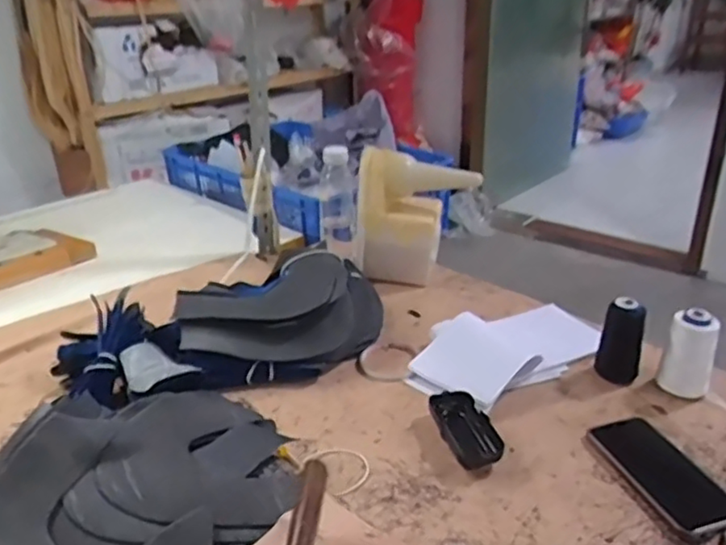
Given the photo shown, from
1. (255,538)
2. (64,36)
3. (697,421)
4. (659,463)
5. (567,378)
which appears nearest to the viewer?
(255,538)

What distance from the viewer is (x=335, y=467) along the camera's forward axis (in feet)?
2.186

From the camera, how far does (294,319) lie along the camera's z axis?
78.5 cm

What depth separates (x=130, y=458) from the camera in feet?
1.932

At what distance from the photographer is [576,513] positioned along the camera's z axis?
2.009 ft

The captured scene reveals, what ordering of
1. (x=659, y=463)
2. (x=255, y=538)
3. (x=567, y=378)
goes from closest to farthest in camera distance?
(x=255, y=538) < (x=659, y=463) < (x=567, y=378)

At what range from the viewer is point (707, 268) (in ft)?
8.564

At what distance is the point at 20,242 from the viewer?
3.670 feet

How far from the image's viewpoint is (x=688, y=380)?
758mm

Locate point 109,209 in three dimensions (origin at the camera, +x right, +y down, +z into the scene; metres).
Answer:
(-0.498, -0.124, 1.259)

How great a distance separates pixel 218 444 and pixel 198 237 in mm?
585

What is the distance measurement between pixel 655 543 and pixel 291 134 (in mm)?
1323

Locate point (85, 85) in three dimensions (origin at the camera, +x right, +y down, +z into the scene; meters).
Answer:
(-0.928, -0.624, 2.142)

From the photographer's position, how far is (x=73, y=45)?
2068 millimetres

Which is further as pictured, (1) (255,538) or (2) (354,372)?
(2) (354,372)

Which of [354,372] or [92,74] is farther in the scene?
[92,74]

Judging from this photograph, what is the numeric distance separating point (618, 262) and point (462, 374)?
2213 millimetres

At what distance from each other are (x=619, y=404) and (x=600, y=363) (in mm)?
89

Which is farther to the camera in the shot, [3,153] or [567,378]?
[3,153]

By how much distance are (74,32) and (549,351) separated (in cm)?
190.1

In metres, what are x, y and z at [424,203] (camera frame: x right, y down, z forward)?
(0.096, -0.107, 0.999)

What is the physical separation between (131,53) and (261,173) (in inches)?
58.53

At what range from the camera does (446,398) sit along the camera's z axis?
74.1cm
